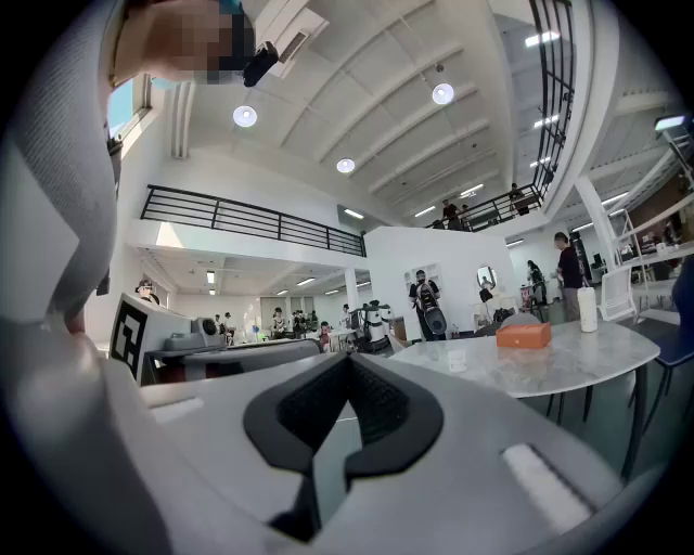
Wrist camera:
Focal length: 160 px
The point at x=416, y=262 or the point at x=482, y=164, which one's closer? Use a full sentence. In the comparison between the point at x=482, y=164 and the point at x=416, y=262, the closer to the camera is the point at x=416, y=262.
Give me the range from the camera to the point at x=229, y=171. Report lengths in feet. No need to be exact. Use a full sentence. The point at x=229, y=171 lies at roughly 10 ft from the camera.
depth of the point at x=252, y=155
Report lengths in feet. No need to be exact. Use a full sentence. The point at x=252, y=155 appears at a camera distance of 12 ft.
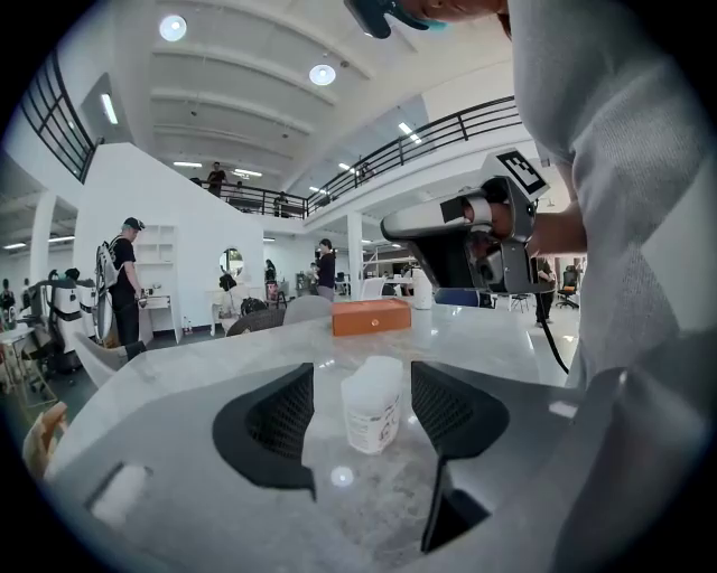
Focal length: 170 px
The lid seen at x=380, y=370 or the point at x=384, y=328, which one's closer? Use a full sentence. In the comparison between the point at x=384, y=328 and the lid seen at x=380, y=370, the closer to the camera is the lid seen at x=380, y=370.
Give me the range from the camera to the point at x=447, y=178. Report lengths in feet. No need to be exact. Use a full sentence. The point at x=447, y=178 lies at roughly 7 ft from the camera.
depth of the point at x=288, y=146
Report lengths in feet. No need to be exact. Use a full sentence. The point at x=288, y=146 appears at a camera distance of 17 ft.
